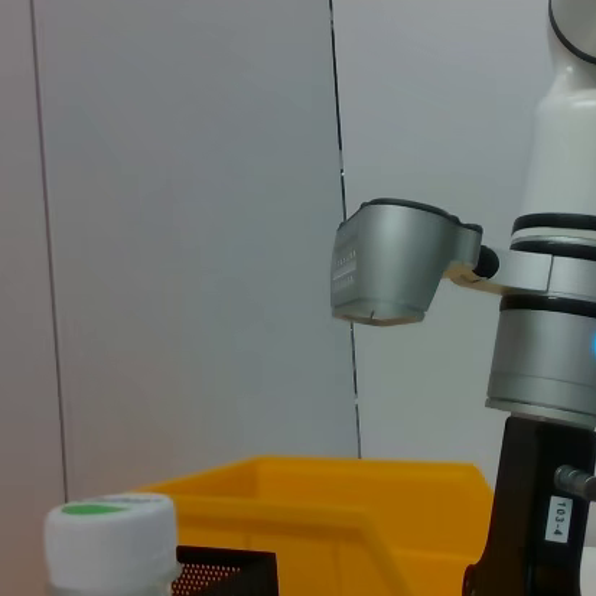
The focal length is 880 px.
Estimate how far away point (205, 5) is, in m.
0.748
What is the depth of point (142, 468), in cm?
64.3
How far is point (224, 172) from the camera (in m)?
0.754
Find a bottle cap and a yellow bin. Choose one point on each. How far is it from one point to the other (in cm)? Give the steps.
Bottle cap: at (108, 544), depth ≈ 20.7 cm
Yellow bin: at (375, 540), depth ≈ 45.9 cm
Offset across the image ≈ 9.2 cm
Depth offset = 45.9 - 20.7 = 25.2 cm
Total distance = √(offset across the image² + depth offset²) = √(9.2² + 25.2²) = 26.8 cm
